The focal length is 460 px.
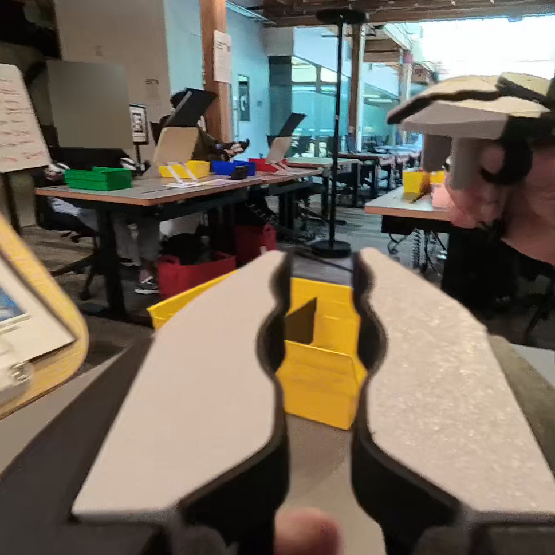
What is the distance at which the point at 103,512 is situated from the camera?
6.4 centimetres

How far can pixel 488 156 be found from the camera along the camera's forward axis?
292 millimetres

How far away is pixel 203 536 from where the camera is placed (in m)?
0.059

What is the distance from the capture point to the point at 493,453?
2.59 inches

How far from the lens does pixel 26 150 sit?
5.330ft

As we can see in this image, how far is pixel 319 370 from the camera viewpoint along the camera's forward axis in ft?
1.637

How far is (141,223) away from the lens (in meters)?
3.037

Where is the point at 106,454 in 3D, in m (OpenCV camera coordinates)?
(-0.025, 0.027, 0.072)

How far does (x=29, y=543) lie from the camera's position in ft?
0.201

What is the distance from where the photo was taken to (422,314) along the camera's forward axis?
0.096m
